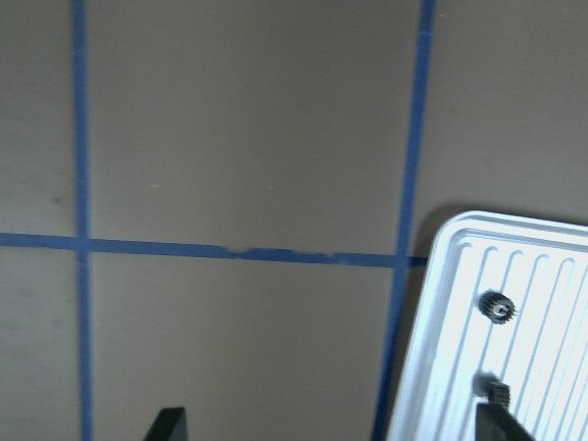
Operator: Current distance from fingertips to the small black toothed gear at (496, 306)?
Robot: My estimate: 24.0 cm.
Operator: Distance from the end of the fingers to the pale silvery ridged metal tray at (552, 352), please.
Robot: Around 29.2 cm, I'd say.
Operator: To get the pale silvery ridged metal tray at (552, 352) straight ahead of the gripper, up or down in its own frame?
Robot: Move down.
